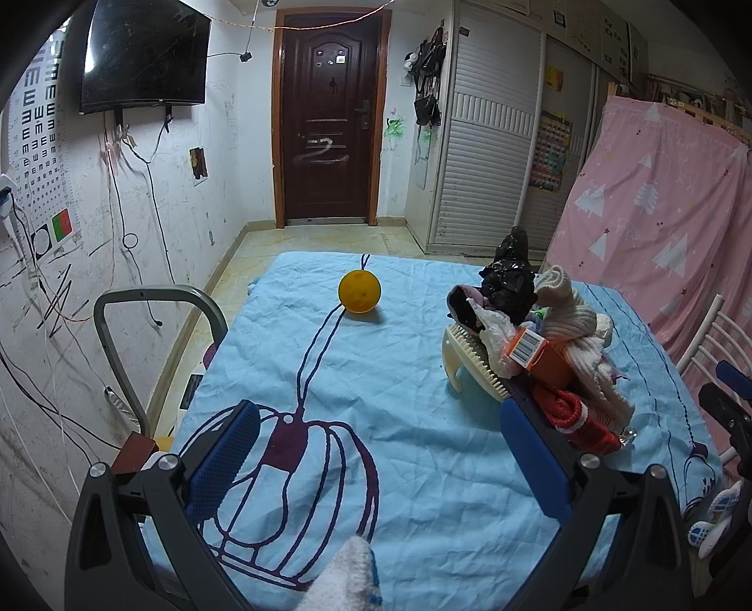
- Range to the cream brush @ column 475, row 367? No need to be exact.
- 19 centimetres
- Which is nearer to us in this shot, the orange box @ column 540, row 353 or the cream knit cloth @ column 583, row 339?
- The orange box
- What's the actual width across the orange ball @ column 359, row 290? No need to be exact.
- 4 centimetres
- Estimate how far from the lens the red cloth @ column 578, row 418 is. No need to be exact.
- 14 centimetres
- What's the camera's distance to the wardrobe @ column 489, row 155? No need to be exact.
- 168 centimetres
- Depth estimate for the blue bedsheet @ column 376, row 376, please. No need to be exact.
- 23 centimetres
